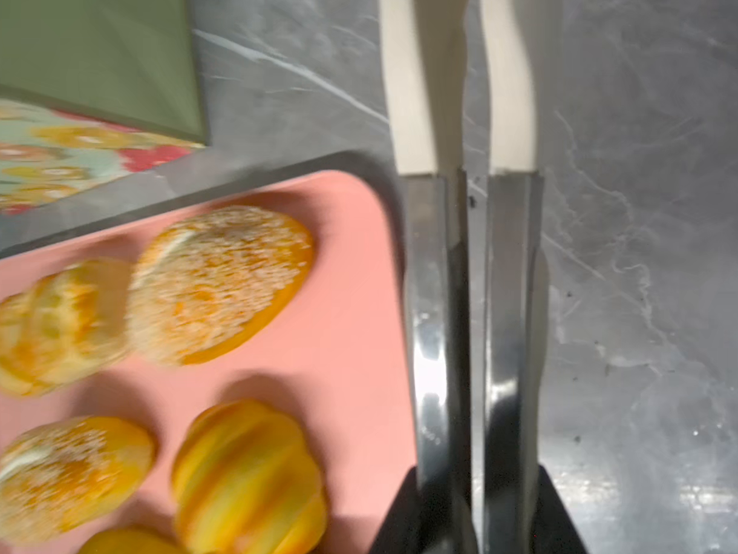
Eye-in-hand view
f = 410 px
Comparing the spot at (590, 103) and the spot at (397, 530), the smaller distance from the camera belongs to the spot at (397, 530).
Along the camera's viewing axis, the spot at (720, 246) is 13.6 cm out.
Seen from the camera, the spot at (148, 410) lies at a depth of 32.5 cm.
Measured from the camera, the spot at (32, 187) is 34.3 cm away.
